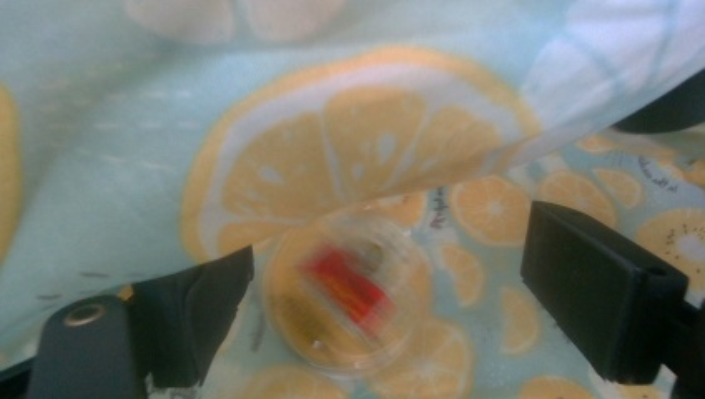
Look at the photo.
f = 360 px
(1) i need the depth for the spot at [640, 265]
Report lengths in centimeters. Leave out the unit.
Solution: 6.2
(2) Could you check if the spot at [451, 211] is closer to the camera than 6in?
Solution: no
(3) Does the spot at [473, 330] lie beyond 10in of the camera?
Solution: no
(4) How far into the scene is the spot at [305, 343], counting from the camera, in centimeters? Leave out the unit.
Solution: 15.5
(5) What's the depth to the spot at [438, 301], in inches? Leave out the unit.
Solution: 6.9
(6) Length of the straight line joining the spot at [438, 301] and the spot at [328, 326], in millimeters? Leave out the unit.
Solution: 55
